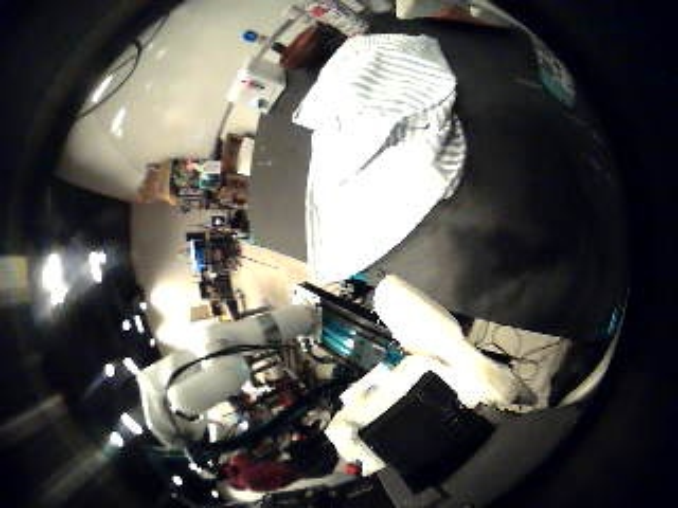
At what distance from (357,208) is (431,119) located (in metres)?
0.151

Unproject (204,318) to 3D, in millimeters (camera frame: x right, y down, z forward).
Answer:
(-4079, 2086, 3767)

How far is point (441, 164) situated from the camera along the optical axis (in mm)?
143

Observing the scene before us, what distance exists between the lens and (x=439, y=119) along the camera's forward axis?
106mm

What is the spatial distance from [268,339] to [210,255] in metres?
4.662

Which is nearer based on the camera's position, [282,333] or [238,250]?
[282,333]

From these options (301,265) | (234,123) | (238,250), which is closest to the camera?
(234,123)

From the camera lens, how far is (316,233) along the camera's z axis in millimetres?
295

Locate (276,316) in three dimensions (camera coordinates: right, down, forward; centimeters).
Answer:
(-16.5, 17.8, 40.0)

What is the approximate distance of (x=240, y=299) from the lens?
13.124 ft

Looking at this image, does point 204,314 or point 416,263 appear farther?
point 204,314

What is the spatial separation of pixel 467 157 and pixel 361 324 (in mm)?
383

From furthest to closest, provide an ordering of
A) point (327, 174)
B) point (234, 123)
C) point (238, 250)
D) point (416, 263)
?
1. point (238, 250)
2. point (234, 123)
3. point (327, 174)
4. point (416, 263)

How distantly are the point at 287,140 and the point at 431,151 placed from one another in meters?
0.426

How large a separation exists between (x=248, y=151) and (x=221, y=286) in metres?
4.761

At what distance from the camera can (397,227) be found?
0.592ft

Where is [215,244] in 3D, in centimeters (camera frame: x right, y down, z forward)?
(-334.3, -16.4, 371.8)

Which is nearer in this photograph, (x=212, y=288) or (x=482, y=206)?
(x=482, y=206)

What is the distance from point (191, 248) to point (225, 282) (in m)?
1.472

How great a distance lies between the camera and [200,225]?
3775 mm

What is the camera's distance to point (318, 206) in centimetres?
30.7

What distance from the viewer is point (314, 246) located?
282mm

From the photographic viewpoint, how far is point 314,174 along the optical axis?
0.308 metres
